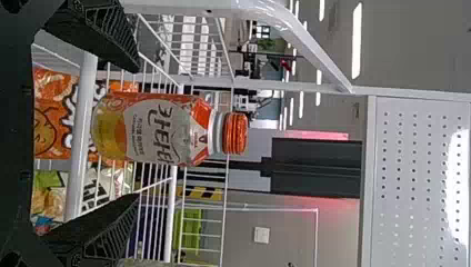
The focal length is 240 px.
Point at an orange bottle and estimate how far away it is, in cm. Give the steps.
Location: (159, 128)
Endpoints: (93, 123), (245, 135)
Span in pixels = sqrt((245 - 93)^2 + (135 - 123)^2) = 152 px
Actual span ≈ 12.9 cm
Depth = focal length * actual span / span in pixels = 240 * 12.9 / 152 = 20.4 cm
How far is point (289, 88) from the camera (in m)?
0.438
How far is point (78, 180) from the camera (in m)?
0.187
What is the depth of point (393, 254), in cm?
40.8
